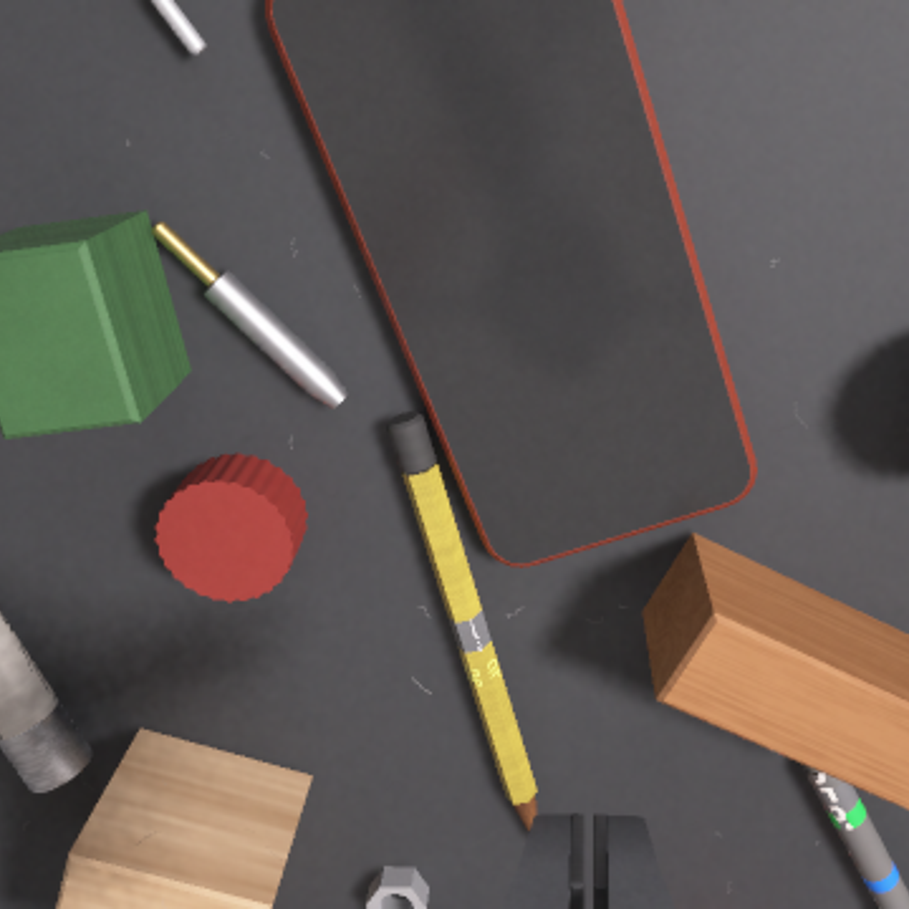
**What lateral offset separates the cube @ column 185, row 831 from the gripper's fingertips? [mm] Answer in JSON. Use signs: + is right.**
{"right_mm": -105}

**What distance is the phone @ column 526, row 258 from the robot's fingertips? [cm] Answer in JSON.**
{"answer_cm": 13.0}

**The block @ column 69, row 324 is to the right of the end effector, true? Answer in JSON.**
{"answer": false}

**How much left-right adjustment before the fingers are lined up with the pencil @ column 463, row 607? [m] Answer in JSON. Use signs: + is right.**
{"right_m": -0.033}

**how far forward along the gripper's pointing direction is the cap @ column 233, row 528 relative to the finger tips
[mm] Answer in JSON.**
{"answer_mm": 100}

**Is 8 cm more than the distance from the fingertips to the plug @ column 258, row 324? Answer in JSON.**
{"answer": false}

